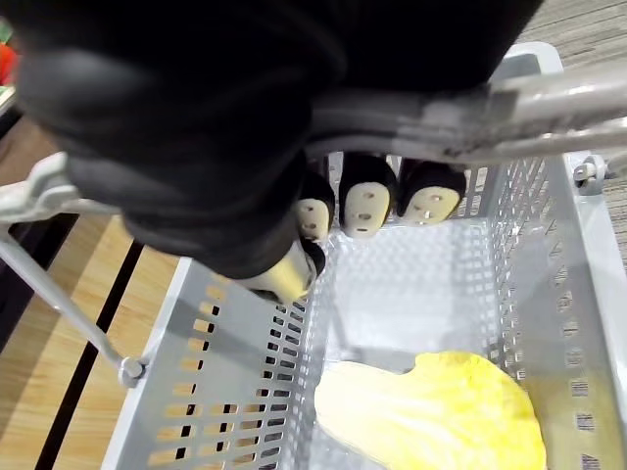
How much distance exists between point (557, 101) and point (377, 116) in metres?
0.034

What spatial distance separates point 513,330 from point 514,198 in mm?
116

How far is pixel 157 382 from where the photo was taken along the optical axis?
21.0 cm

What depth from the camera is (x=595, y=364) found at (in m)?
0.136

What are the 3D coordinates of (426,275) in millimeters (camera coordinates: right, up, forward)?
(145, -35, 355)

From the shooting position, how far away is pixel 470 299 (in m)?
0.326

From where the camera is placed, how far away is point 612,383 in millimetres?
123

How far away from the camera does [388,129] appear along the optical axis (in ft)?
0.216

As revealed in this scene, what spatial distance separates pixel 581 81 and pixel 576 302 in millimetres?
146

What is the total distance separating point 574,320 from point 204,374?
0.835ft

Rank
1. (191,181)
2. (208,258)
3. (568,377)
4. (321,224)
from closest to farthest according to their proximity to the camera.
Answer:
(191,181) → (208,258) → (321,224) → (568,377)

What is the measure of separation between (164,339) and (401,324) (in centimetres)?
24.9

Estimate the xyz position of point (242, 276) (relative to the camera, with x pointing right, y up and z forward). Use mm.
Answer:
(-18, -9, 86)

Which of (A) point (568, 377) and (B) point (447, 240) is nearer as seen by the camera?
(A) point (568, 377)

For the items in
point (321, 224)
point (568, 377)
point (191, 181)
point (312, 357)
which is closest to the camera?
point (191, 181)

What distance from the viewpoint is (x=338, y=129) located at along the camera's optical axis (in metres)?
0.066

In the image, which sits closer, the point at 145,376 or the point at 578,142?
the point at 578,142

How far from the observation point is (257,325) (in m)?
0.301

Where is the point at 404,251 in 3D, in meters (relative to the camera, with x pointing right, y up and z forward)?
(0.125, -0.006, 0.376)

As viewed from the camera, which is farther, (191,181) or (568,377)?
(568,377)

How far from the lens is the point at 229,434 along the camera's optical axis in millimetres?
262

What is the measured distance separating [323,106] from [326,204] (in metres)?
0.035

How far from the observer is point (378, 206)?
0.315 ft
